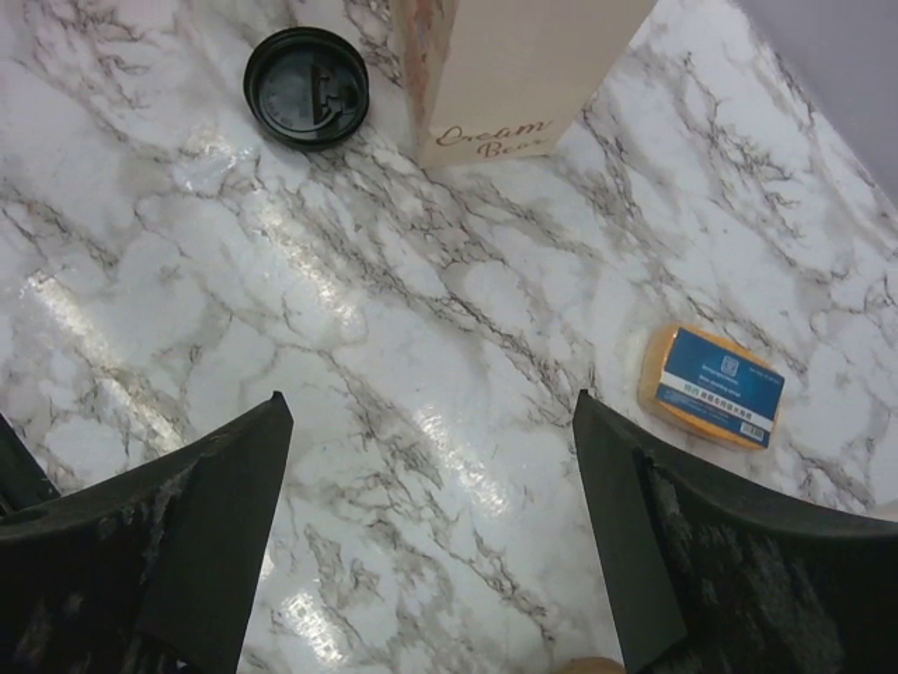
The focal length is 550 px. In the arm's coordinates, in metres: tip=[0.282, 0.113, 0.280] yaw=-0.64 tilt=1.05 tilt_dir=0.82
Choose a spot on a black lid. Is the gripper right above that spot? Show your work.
Black lid: at (306, 76)
Going straight down, the gripper lands at: (380, 426)
Error right in the image ≈ -0.061 m
Error up in the image ≈ 0.266 m
Image right, in the arm's axes = (cos(yaw), sin(yaw)) = (cos(-0.64), sin(-0.64)) = (0.802, -0.597)
Image up, in the arm's axes = (-sin(yaw), cos(yaw)) = (0.597, 0.802)
Move = error right × image right + error up × image up = -0.061 × (0.802, -0.597) + 0.266 × (0.597, 0.802) = (0.110, 0.250) m
Goal = tip + move = (0.282, 0.113) + (0.110, 0.250) = (0.392, 0.363) m
Distance to move = √(0.110² + 0.250²) = 0.273 m
Lined up (within 0.02 m)? 0.273 ≥ 0.02, so no
